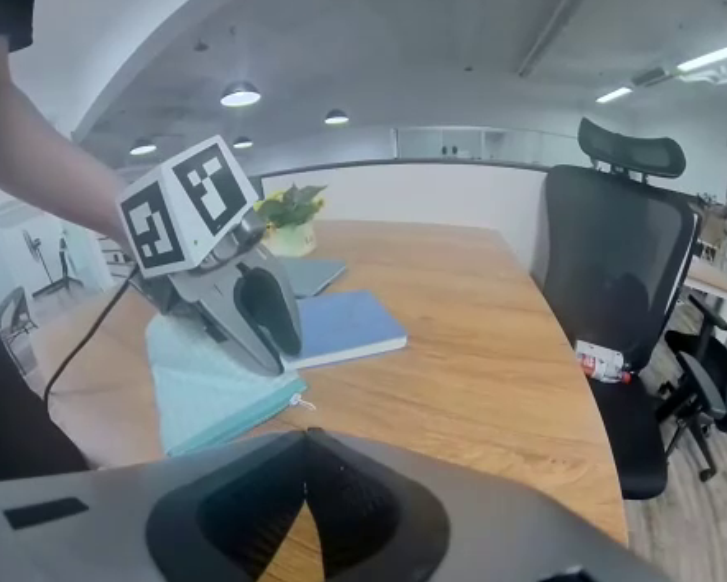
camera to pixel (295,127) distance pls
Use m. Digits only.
4.51

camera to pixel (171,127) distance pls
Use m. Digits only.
3.32

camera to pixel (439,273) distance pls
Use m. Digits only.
0.49

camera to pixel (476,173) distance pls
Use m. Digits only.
0.79

